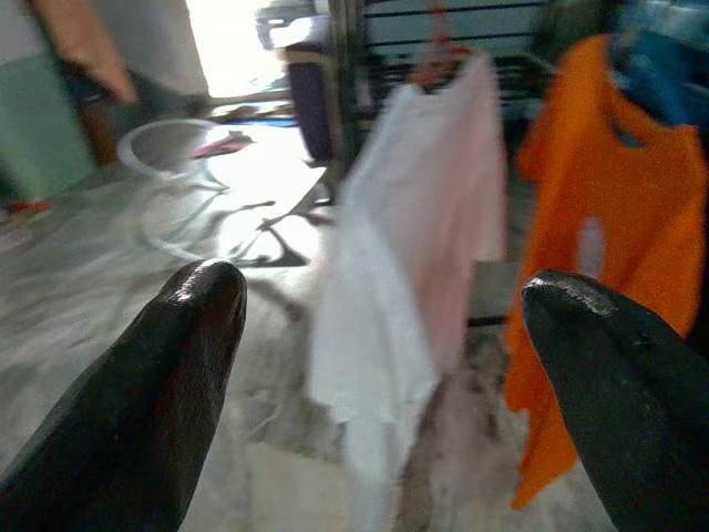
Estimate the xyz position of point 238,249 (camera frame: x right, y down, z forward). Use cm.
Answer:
(-39.7, -4.3, 149.9)

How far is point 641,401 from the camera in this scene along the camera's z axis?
64mm

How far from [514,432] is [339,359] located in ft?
2.167

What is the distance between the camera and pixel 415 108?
16.84 inches

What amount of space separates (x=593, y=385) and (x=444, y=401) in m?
0.990

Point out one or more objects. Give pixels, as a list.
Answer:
- pink shirt [421,222]

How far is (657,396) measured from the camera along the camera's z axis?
6.1cm

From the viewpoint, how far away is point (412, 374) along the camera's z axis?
0.450 m

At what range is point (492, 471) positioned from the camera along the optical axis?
888 millimetres

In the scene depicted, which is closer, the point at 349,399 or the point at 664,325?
the point at 664,325

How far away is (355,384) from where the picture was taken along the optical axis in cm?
46.2

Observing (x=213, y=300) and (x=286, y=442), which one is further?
(x=286, y=442)

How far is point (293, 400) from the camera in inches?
40.68

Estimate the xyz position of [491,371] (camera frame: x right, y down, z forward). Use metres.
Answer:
(0.316, 0.259, 1.070)

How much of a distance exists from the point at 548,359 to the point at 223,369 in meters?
0.066

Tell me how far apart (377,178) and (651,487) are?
34.4 cm

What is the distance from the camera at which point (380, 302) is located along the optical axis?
408 millimetres
